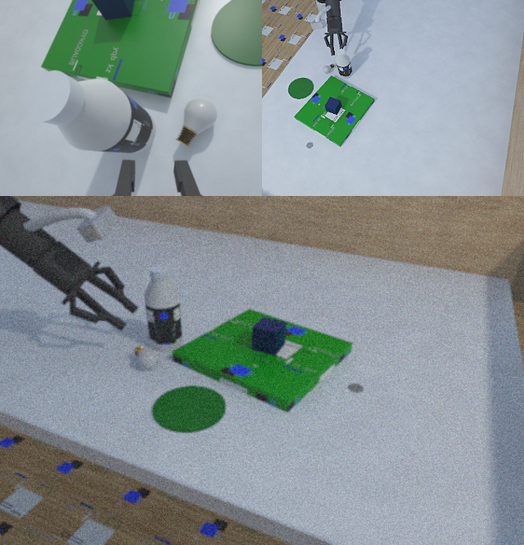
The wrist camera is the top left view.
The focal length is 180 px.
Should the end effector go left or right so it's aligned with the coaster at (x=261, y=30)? right
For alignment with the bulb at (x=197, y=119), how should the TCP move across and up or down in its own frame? 4.4 cm right and 1.6 cm up
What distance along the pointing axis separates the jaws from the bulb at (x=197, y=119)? around 4.3 cm
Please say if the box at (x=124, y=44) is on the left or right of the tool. left
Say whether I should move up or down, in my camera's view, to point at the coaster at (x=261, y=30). up
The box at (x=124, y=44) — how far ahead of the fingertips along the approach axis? around 14.6 cm
